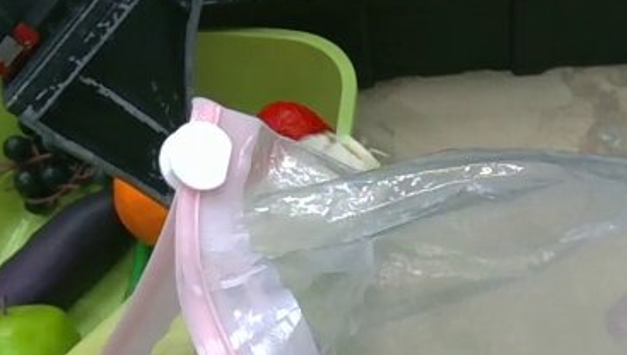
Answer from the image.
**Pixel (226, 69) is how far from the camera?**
52 cm

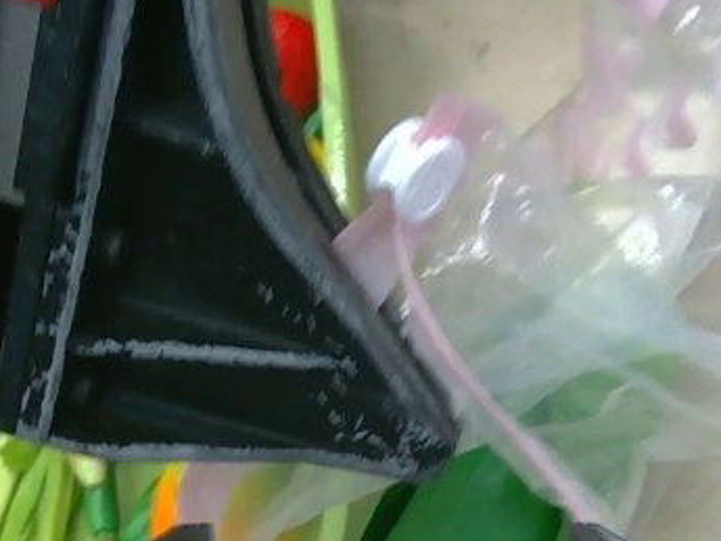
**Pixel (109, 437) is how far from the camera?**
17 cm

